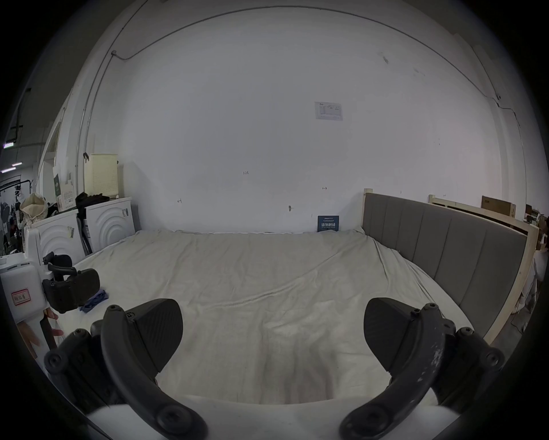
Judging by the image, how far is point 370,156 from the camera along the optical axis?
1.112 m

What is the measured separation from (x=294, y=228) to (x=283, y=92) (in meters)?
1.115

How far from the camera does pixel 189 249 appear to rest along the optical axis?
86.2 centimetres

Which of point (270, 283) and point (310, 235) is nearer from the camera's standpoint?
point (270, 283)

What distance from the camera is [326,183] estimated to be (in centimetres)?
118.9

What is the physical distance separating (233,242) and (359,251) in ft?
2.458

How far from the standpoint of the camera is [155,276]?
55.6 centimetres

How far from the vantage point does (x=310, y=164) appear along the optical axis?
116.7 cm

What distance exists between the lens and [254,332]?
358mm

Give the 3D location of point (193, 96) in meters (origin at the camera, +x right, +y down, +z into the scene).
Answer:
(-0.738, -1.125, 1.068)

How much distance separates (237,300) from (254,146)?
1.070 meters

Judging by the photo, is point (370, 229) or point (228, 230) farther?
point (228, 230)

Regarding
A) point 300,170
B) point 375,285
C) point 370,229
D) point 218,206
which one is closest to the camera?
point 375,285

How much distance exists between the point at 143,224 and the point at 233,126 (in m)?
1.359

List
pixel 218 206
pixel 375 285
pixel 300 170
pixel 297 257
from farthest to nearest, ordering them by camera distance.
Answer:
pixel 218 206
pixel 300 170
pixel 297 257
pixel 375 285

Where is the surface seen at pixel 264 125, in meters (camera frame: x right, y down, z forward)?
(-0.078, -0.733, 1.119)

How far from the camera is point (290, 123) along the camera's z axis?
3.623 ft

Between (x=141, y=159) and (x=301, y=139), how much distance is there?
1.588 m

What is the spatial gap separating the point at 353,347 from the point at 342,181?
1136 millimetres

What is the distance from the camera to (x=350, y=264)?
65.8 cm

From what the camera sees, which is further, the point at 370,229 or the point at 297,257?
the point at 370,229

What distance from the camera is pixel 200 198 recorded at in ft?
4.186

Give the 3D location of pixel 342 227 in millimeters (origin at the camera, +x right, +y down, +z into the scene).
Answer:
(556, 60, 1253)
